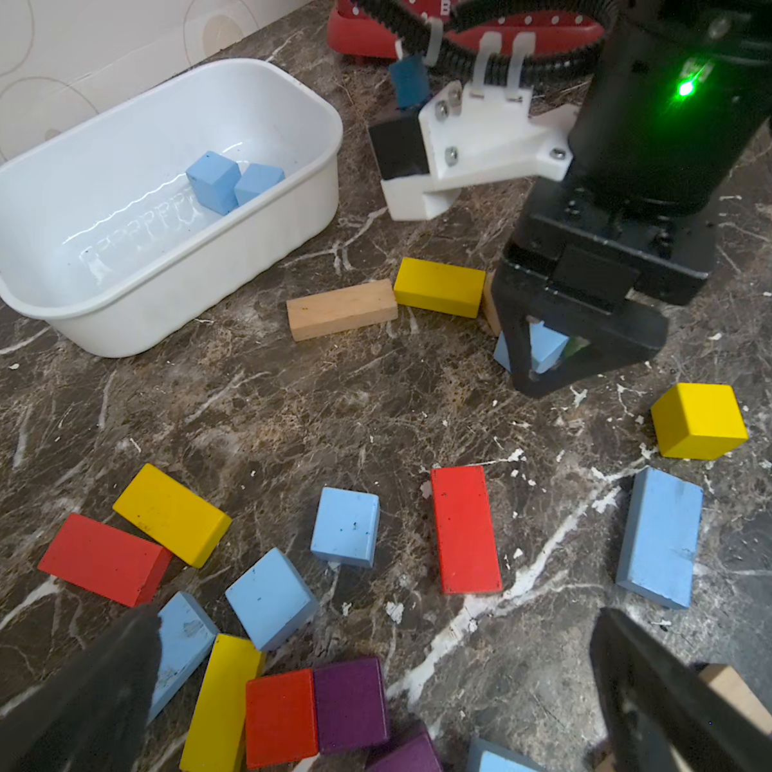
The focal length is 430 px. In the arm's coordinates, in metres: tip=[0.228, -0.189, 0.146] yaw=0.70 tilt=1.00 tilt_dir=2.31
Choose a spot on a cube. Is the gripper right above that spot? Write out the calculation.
Cube: at (696, 413)
Where the gripper would land: (394, 643)
Offset right in the image ≈ 0.165 m
Offset up in the image ≈ 0.099 m
Image right, in the arm's axes = (cos(yaw), sin(yaw)) = (cos(0.70), sin(0.70)) = (0.765, 0.644)
Image up, in the arm's axes = (-sin(yaw), cos(yaw)) = (-0.644, 0.765)
Move = offset right · image right + offset up · image up = 0.165 · (0.765, 0.644) + 0.099 · (-0.644, 0.765) = (0.062, 0.182) m
Target = tip + move = (0.228, -0.189) + (0.062, 0.182) = (0.290, -0.007) m
Length of the move = √(0.062² + 0.182²) = 0.192 m
Lined up (within 0.02 m)? 0.192 ≥ 0.02, so no
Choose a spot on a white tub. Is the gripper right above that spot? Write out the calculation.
White tub: at (104, 253)
Where the gripper would land: (394, 643)
Offset right in the image ≈ -0.227 m
Offset up in the image ≈ 0.258 m
Image right, in the arm's axes = (cos(yaw), sin(yaw)) = (cos(0.70), sin(0.70)) = (0.765, 0.644)
Image up, in the arm's axes = (-sin(yaw), cos(yaw)) = (-0.644, 0.765)
Move = offset right · image right + offset up · image up = -0.227 · (0.765, 0.644) + 0.258 · (-0.644, 0.765) = (-0.340, 0.051) m
Target = tip + move = (0.228, -0.189) + (-0.340, 0.051) = (-0.112, -0.138) m
Length of the move = √((-0.340)² + 0.051²) = 0.344 m
Lined up (within 0.02 m)? 0.344 ≥ 0.02, so no
